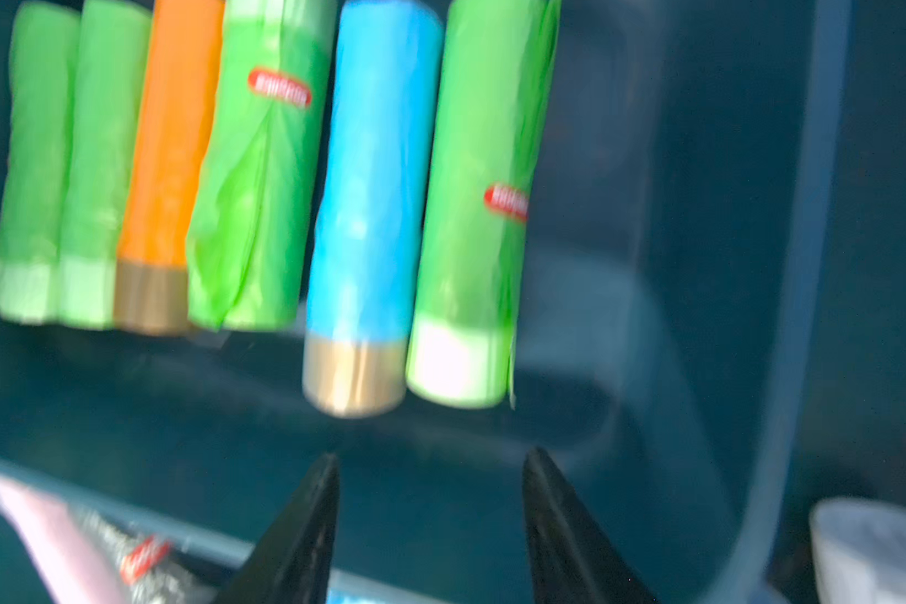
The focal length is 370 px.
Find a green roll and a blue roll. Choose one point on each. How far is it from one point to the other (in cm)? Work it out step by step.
Green roll: pixel (476, 198), depth ~ 13.1 cm
Blue roll: pixel (372, 185), depth ~ 13.8 cm
Difference across the image ~ 3.8 cm
Depth difference = 13.8 - 13.1 = 0.7 cm
Straight-line distance = sqrt(difference across the image**2 + depth difference**2) = sqrt(3.8**2 + 0.7**2) = 3.9 cm
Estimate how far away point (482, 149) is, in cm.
12.9
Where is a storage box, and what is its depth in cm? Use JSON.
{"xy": [796, 232], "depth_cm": 9.2}
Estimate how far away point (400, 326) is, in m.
0.144
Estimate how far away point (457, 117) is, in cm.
13.4
